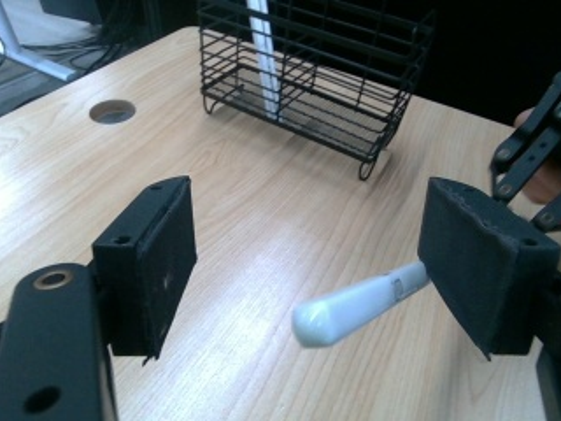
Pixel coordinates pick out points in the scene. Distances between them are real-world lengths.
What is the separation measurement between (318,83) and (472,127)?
0.20m

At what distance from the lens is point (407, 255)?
0.32m

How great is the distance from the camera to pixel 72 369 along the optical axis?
0.168 feet

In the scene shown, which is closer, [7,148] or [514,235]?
[514,235]

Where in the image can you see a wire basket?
[311, 74]

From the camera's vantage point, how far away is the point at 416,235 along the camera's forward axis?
0.33 m

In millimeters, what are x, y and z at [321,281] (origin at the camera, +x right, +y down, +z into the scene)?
(32, 54, 291)

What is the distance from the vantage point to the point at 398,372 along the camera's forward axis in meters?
0.25

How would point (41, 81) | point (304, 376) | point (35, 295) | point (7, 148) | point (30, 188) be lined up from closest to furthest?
1. point (35, 295)
2. point (304, 376)
3. point (30, 188)
4. point (7, 148)
5. point (41, 81)

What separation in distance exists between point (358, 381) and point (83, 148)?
328 millimetres

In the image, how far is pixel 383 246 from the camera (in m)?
0.32

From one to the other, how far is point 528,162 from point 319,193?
0.18m

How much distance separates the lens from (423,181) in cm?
38.4

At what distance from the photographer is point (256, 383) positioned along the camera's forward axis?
9.29 inches

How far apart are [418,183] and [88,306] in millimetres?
364

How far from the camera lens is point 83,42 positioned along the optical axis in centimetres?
186.9

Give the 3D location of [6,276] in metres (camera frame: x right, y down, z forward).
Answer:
(-0.197, 0.047, 0.273)
